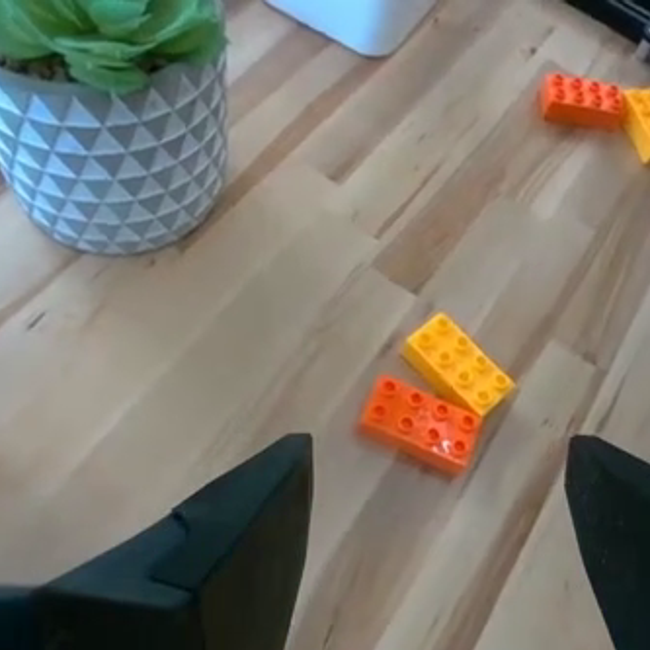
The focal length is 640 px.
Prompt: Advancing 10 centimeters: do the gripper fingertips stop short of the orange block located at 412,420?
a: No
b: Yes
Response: b

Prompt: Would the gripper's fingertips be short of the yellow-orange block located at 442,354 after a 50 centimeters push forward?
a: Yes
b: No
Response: b

